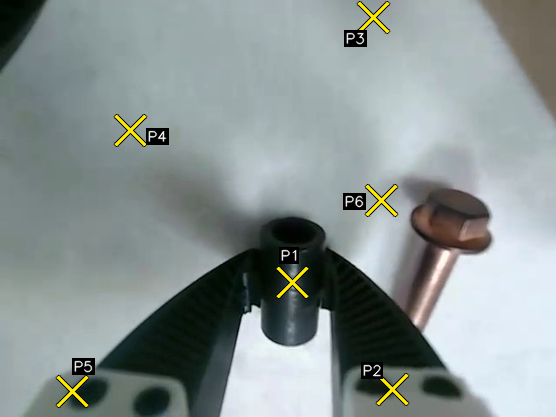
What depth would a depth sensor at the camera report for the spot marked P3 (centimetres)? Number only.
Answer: 10.8
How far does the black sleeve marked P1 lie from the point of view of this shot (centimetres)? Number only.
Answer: 12.5
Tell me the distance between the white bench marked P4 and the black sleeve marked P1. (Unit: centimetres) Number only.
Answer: 7.2
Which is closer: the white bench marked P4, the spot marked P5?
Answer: spot marked P5
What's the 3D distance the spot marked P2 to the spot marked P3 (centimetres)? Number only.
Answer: 9.3
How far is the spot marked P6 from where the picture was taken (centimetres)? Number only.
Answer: 14.0
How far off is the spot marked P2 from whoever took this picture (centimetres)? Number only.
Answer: 7.6
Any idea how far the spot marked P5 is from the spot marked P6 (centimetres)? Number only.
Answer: 10.6
